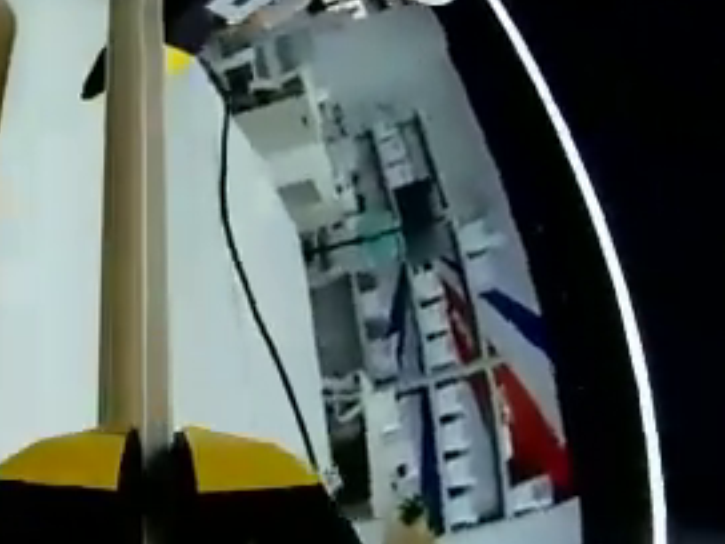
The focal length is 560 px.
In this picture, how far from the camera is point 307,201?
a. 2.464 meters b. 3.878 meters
b
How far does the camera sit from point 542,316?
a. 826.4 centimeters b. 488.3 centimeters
b
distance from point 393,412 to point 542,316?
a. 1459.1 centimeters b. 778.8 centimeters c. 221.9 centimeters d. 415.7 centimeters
c
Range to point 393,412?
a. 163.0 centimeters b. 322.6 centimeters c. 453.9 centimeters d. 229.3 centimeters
b
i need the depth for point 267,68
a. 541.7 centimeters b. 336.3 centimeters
b
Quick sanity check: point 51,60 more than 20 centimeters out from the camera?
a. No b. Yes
b
